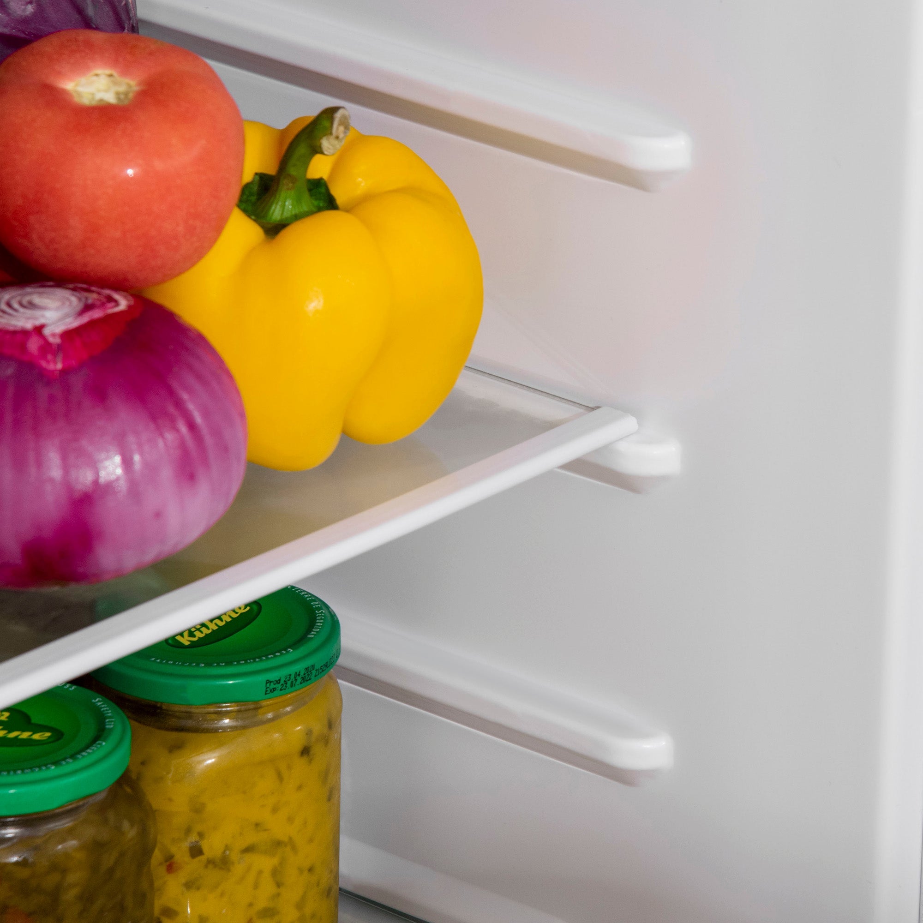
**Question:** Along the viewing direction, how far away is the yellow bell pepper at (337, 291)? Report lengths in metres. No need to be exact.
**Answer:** 0.49 metres.

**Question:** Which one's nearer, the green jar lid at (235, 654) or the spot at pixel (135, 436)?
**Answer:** The spot at pixel (135, 436).

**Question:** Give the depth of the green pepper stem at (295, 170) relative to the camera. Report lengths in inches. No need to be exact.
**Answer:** 20 inches.

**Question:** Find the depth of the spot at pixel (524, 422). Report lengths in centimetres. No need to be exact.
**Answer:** 57 centimetres.

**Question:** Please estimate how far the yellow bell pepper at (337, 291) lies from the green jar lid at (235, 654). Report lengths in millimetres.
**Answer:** 143 millimetres.

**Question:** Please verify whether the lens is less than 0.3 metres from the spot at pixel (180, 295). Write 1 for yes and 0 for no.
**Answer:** 0

